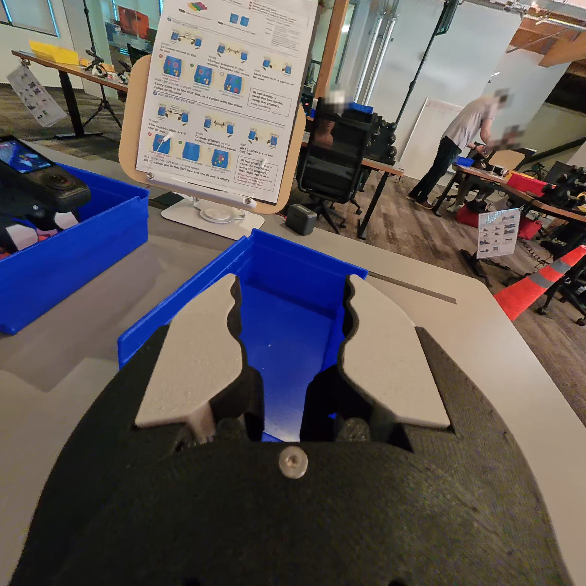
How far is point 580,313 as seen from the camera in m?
2.399

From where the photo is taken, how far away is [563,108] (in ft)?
16.384

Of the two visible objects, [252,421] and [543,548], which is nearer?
[543,548]

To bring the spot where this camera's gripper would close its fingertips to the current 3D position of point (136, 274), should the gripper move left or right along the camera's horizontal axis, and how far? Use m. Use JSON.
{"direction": "left", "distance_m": 0.268}

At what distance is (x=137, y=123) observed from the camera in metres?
0.475

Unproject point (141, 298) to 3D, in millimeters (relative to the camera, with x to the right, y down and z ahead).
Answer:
(-239, 8, 387)

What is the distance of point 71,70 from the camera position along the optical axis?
2209 mm

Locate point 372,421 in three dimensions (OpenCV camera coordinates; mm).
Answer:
(22, 35, 66)

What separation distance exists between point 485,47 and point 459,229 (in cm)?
391.5

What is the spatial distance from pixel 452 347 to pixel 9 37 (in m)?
6.829

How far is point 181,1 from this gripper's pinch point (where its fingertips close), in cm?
67.7

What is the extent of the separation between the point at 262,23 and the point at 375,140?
6.630ft

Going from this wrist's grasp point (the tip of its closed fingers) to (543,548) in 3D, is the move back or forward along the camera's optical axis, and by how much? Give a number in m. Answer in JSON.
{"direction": "back", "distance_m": 0.102}

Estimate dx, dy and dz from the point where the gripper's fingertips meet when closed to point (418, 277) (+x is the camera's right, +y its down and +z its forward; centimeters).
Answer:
(33.5, -3.2, 51.0)

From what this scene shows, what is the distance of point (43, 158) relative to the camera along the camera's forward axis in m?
0.269

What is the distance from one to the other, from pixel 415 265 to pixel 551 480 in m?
0.503

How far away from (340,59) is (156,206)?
6382 mm

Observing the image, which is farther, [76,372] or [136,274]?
[136,274]

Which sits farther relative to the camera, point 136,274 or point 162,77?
point 162,77

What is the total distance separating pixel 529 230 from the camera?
3.747 metres

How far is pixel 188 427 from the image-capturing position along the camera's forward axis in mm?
61

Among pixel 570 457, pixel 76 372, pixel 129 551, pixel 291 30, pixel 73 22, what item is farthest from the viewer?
pixel 73 22

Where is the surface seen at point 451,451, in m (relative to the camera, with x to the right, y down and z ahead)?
(0.036, 0.036, 0.056)

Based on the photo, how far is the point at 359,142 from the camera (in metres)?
1.914

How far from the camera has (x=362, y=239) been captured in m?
2.540

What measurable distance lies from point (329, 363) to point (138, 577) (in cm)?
33.2

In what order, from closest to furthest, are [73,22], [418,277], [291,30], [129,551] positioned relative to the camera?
[129,551] < [291,30] < [418,277] < [73,22]
